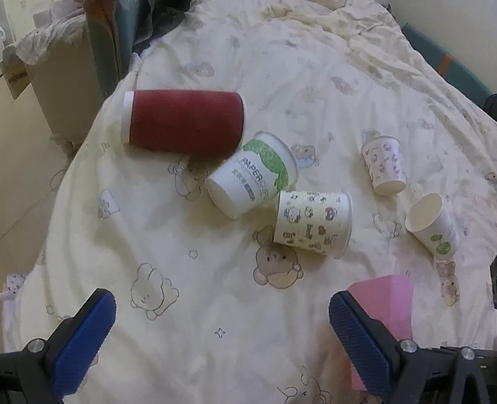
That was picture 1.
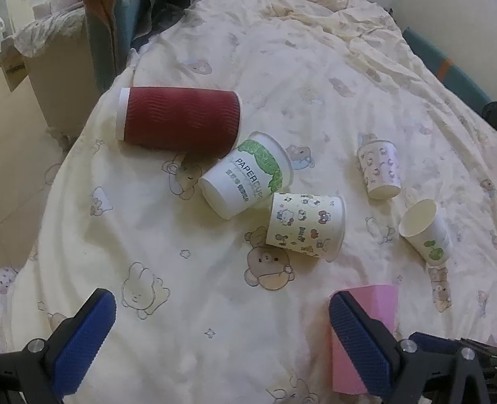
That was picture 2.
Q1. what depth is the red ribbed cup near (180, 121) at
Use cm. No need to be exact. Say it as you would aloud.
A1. Twenty-four centimetres

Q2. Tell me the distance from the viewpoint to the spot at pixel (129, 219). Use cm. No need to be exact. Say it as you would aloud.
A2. Twenty-one centimetres

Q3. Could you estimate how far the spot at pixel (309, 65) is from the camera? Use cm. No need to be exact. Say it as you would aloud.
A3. Fifty-four centimetres

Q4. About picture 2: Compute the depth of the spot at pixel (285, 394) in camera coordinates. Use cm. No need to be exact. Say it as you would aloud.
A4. Sixteen centimetres

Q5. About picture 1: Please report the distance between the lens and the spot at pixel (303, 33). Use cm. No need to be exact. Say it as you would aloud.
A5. Seventy-four centimetres

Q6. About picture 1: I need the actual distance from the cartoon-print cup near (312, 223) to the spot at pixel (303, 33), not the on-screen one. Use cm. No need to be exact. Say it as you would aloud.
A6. Eighty-two centimetres

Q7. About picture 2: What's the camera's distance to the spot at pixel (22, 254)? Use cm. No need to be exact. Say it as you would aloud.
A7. Sixty-one centimetres

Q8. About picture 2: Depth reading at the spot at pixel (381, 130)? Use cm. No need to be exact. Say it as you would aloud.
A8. Forty-four centimetres

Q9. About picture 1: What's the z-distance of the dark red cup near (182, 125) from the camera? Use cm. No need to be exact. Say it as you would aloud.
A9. Twenty-four centimetres

